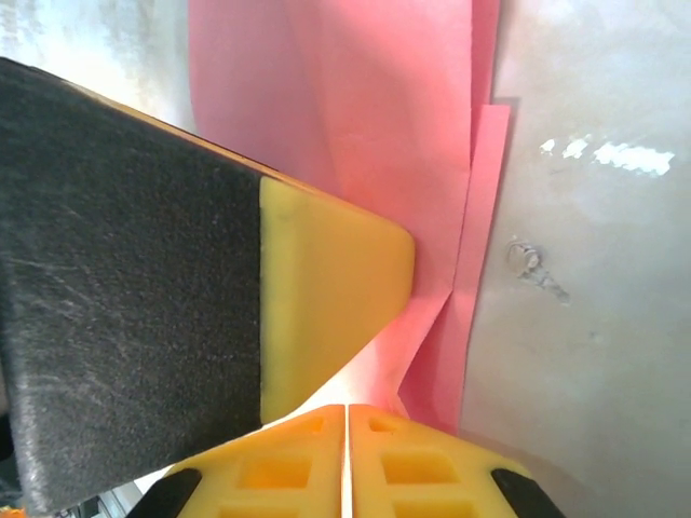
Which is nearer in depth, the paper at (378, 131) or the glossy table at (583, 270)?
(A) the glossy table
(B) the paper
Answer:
(A) the glossy table
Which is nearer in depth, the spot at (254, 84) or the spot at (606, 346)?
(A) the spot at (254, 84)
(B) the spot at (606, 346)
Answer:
(B) the spot at (606, 346)
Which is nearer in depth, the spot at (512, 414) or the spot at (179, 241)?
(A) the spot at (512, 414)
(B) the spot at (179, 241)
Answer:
(B) the spot at (179, 241)
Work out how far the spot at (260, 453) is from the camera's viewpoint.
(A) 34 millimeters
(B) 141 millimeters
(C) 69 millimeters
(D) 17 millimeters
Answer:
(C) 69 millimeters
